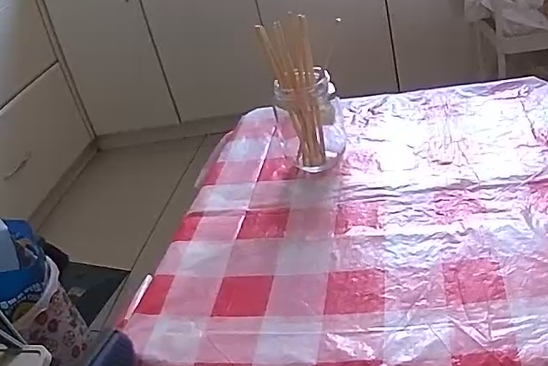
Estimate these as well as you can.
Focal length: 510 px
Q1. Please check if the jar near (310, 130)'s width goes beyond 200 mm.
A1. Nope.

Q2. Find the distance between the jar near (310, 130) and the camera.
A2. ~625 mm.

